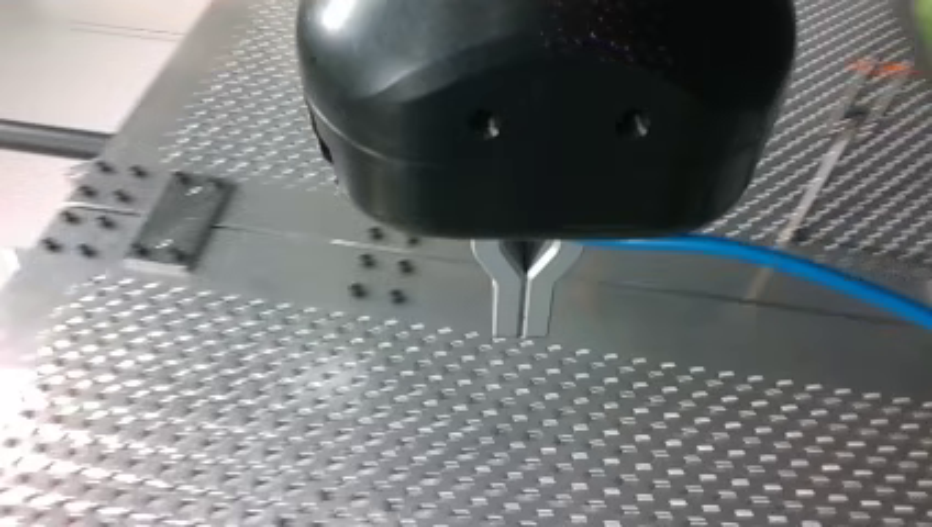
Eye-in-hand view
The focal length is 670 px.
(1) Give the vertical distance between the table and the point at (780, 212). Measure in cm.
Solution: 0.0 cm
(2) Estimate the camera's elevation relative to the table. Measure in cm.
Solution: 40.1 cm
